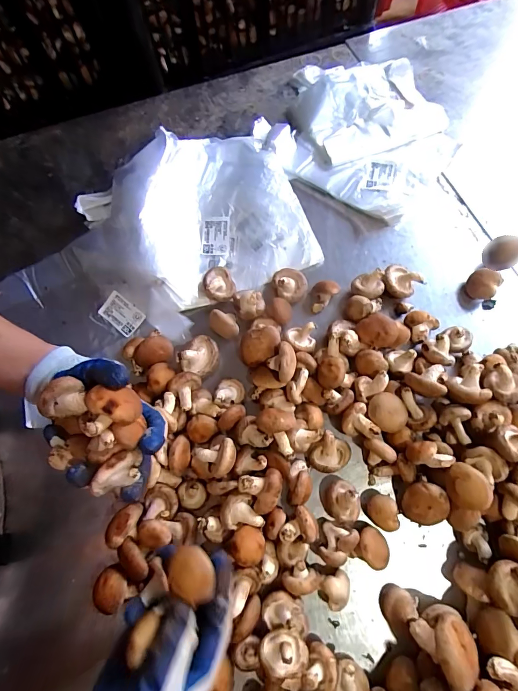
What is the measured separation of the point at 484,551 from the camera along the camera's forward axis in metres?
0.389

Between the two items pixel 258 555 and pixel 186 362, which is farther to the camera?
pixel 186 362

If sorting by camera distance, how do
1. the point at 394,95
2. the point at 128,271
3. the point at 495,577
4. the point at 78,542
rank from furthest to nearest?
the point at 394,95 > the point at 128,271 > the point at 78,542 > the point at 495,577

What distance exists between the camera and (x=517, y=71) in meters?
0.677

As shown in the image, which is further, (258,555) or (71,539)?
(71,539)

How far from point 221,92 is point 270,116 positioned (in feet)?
0.410

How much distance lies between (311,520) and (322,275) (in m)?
0.343

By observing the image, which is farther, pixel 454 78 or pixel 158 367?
pixel 454 78

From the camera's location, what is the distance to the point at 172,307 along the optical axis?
1.694ft

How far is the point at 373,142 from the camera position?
60.9 cm

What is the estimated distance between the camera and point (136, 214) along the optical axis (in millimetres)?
516

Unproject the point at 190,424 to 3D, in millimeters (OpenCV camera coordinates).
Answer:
(-83, 95, 436)

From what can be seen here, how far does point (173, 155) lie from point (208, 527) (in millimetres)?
530

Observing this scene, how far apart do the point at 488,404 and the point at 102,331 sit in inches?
19.90

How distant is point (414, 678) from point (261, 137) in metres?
0.747

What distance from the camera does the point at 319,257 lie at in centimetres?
54.2

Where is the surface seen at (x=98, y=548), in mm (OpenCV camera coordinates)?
(-188, 237, 424)

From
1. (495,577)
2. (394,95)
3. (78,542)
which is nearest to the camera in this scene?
(495,577)

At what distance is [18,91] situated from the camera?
2.510 feet

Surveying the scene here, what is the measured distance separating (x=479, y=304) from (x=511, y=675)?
409 mm

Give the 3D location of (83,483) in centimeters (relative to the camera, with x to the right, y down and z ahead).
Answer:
(-15.1, 11.9, 31.1)

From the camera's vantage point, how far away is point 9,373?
0.367 meters

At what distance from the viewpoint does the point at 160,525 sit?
0.391 metres
